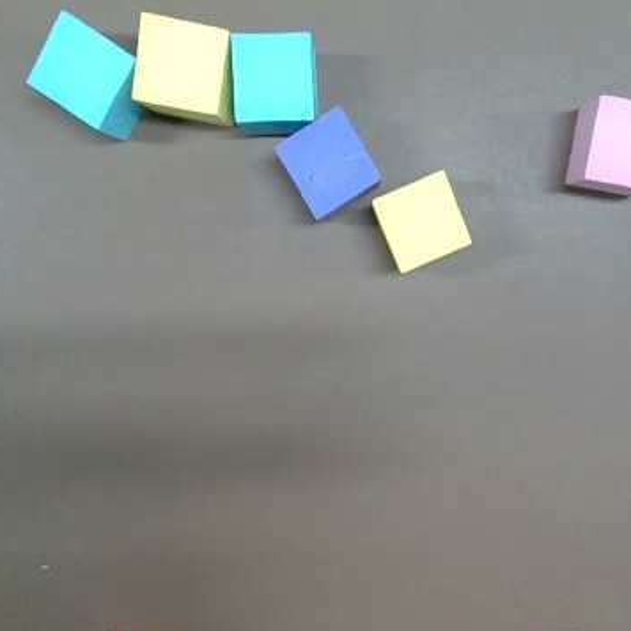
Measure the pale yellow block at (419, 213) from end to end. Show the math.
Physical span ≈ 6.1 cm
Opposite edges: (407, 184), (438, 258)
Apparent span = √((438 - 407)² + (258 - 184)²) = 80 px
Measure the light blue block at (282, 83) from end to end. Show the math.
Physical span ≈ 6.2 cm
Opposite edges: (233, 83), (316, 83)
Apparent span = 316 - 233 = 83 px
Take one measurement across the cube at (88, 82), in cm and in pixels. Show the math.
Physical span ≈ 6.0 cm
Opposite edges: (69, 112), (115, 44)
Apparent span = √((115 - 69)² + (112 - 44)²) = 82 px
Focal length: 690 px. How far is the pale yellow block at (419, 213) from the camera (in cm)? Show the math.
Distance = focal length · physical span / apparent span = 690 · 6.1 / 80 = 52.6 cm
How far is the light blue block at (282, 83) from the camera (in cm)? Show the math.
Distance = focal length · physical span / apparent span = 690 · 6.2 / 83 = 51.5 cm
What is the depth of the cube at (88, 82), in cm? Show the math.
Distance = focal length · physical span / apparent span = 690 · 6.0 / 82 = 50.5 cm
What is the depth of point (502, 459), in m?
0.627
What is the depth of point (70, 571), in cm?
64.7
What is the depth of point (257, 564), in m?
0.648
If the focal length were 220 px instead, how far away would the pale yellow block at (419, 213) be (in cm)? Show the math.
Distance = focal length · physical span / apparent span = 220 · 6.1 / 80 = 16.8 cm
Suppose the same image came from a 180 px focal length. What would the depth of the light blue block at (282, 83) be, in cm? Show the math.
Distance = focal length · physical span / apparent span = 180 · 6.2 / 83 = 13.4 cm
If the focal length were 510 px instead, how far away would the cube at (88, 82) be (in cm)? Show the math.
Distance = focal length · physical span / apparent span = 510 · 6.0 / 82 = 37.3 cm
